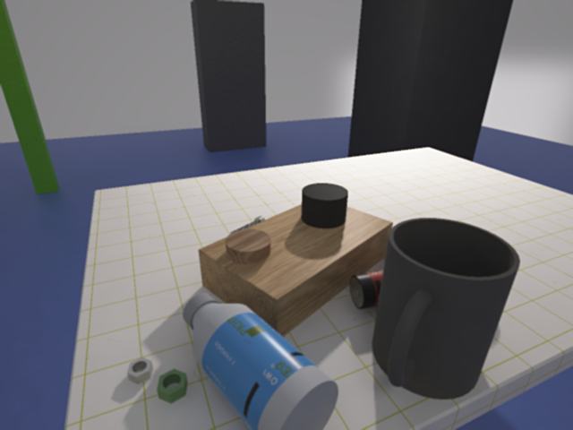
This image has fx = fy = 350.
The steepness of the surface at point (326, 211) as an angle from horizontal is 90°.
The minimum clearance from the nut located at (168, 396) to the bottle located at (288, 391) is 1 cm.
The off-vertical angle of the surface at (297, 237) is 90°.
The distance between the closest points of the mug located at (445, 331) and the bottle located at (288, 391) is 3 cm.
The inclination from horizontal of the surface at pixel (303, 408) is 90°.
